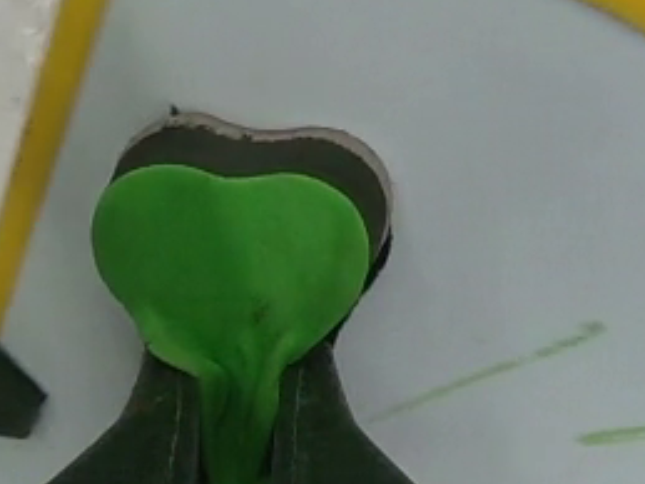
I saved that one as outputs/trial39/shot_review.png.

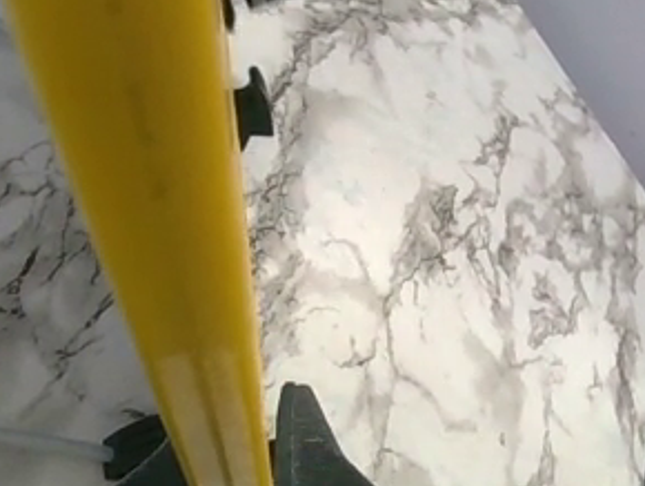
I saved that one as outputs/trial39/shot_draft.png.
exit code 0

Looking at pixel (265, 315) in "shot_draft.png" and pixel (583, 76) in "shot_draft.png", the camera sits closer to pixel (265, 315) in "shot_draft.png".
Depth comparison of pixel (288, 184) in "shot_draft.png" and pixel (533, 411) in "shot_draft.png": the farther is pixel (533, 411) in "shot_draft.png".
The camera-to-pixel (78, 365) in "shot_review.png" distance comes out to 0.173 metres.
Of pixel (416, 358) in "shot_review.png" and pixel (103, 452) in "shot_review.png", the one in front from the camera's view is pixel (103, 452) in "shot_review.png".
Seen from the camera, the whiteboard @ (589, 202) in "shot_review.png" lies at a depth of 0.130 metres.
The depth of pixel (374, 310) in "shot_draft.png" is 0.397 metres.
